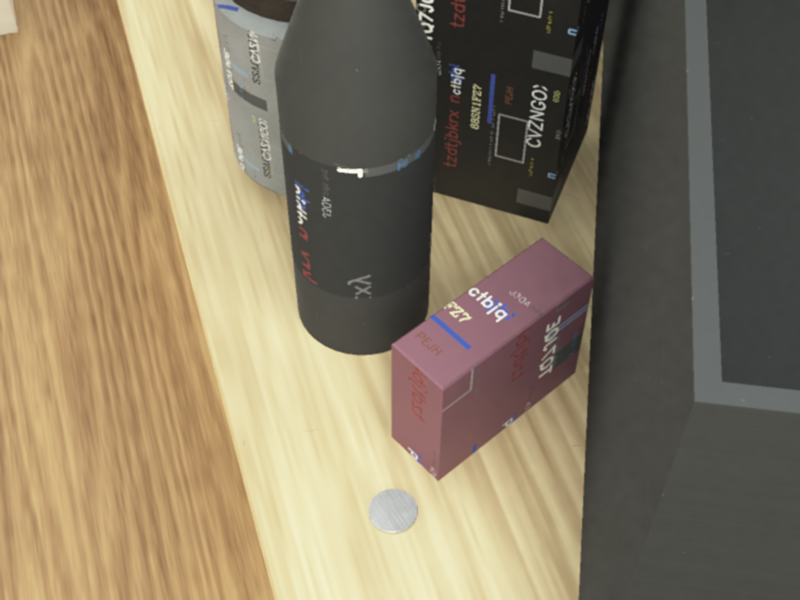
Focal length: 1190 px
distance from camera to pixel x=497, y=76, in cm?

52.0cm

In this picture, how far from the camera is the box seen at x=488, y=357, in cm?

44.7cm

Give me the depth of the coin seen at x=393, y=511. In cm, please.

47.6cm

